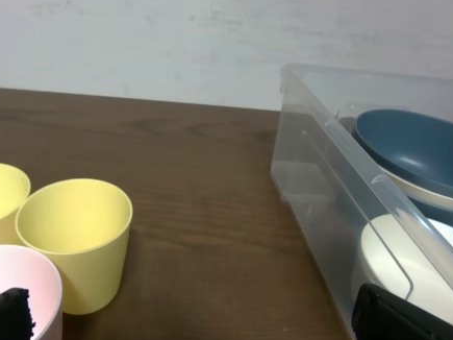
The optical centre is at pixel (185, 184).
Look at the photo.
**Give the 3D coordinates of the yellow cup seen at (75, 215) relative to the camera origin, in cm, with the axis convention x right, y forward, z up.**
-9.0, 27.4, -2.5

